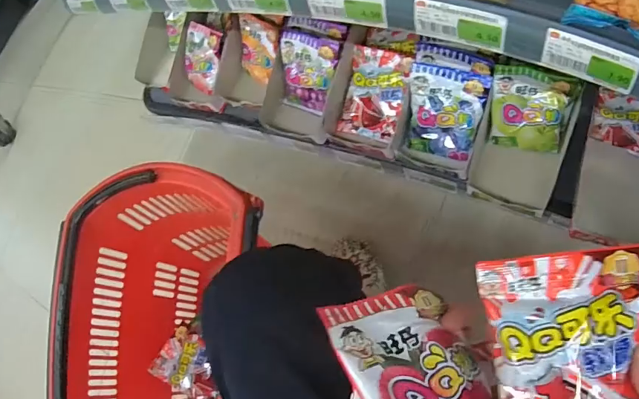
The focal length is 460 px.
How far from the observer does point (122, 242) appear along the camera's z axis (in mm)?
658

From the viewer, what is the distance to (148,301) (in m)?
0.70

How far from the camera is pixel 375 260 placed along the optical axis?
755 millimetres

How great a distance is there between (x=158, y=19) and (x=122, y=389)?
656 millimetres

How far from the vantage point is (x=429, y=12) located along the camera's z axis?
36.8cm

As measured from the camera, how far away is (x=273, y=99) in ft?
2.33

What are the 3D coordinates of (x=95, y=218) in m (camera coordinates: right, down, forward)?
(-0.323, 0.014, 0.604)

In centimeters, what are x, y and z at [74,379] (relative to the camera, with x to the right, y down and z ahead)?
(-35.8, 22.9, 54.4)

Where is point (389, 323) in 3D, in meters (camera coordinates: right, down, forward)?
(0.042, 0.075, 0.269)

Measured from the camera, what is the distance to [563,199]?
530 millimetres

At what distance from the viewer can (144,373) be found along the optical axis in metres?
0.66

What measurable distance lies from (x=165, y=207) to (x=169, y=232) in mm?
92

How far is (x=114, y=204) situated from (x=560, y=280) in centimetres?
59.0

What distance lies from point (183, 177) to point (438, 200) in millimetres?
449

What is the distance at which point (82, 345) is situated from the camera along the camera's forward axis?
0.57 m

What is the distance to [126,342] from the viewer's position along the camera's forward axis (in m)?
0.65
